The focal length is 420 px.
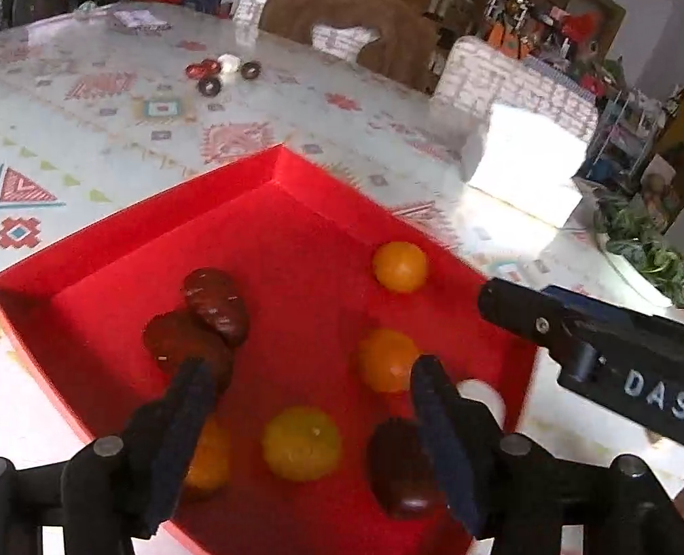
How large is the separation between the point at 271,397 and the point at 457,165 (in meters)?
0.388

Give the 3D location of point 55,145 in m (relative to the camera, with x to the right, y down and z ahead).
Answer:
(-0.231, -0.105, 0.268)

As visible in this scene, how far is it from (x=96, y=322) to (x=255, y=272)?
99 millimetres

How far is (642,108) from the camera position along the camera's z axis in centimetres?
289.3

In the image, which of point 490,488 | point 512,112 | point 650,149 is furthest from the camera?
point 650,149

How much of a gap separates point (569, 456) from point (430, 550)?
128mm

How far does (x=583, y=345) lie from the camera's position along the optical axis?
0.311 ft

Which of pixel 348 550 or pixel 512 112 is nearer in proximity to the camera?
pixel 348 550

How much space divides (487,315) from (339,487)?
99 millimetres

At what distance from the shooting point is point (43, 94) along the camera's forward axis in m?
0.314

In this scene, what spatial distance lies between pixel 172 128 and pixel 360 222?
193mm

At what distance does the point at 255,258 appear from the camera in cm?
25.5

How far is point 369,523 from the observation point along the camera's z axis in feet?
0.536

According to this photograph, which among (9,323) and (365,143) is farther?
(365,143)

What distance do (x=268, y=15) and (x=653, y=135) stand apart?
12.521 ft

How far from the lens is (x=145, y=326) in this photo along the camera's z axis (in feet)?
0.575

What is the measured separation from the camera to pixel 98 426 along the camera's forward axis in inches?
5.91

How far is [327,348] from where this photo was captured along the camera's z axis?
22.6cm

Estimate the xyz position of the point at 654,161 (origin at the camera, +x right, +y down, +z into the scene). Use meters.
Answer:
(2.899, -0.997, 2.945)

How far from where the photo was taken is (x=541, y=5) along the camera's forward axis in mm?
2416

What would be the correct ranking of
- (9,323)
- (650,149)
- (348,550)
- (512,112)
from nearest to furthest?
(9,323)
(348,550)
(512,112)
(650,149)

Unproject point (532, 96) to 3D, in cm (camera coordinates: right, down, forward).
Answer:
(44.6, -40.8, 83.0)

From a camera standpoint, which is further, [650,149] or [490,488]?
[650,149]
